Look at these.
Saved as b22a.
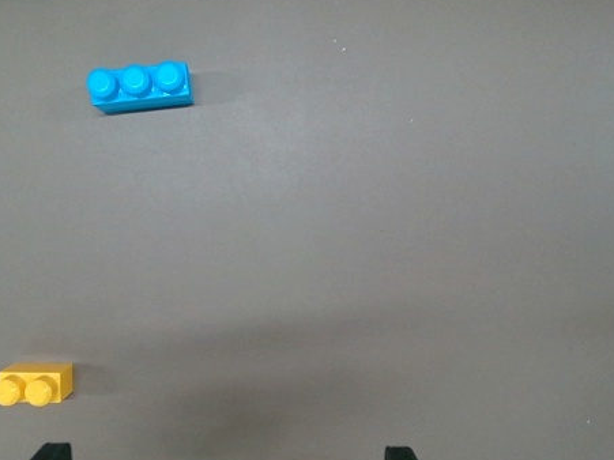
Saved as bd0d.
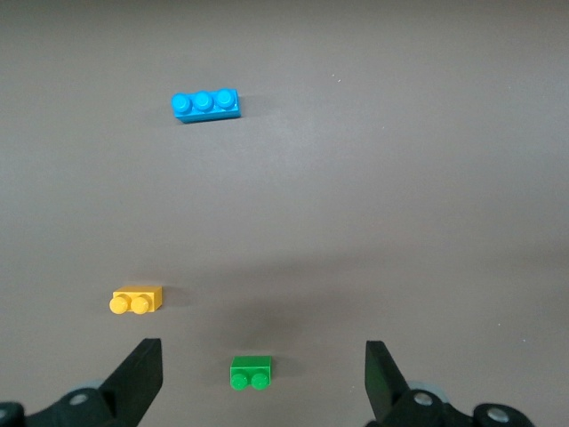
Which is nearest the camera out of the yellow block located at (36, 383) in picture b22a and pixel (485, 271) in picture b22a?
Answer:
The yellow block located at (36, 383) in picture b22a.
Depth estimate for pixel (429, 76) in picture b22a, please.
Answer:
~56.7 cm.
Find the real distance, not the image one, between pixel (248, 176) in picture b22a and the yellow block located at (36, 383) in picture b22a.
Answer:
~29.3 cm.
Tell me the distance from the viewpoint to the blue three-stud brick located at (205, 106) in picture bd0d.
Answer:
~49.1 cm.
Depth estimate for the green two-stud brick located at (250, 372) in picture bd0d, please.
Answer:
~53.1 cm.
